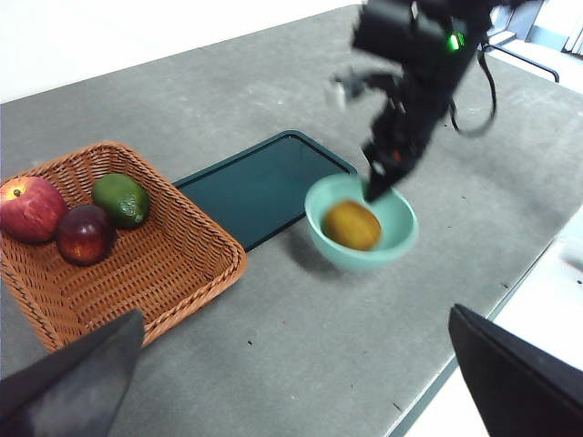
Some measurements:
The distance between the camera and the red apple at <32, 207> comes out to 45.0 centimetres.
The estimated depth of the green fruit at <121, 199> from the camera is 48.6 centimetres.
The dark red fruit at <85, 235> appears at a camera distance of 44.4 centimetres.
From one end to the other, the green fruit at <121, 199> is roughly 7.5 centimetres.
In reality, the green fruit at <121, 199> is 5.0 centimetres wide.
Going straight from the red apple at <32, 207> to the green fruit at <121, 199> covers 8.9 centimetres.
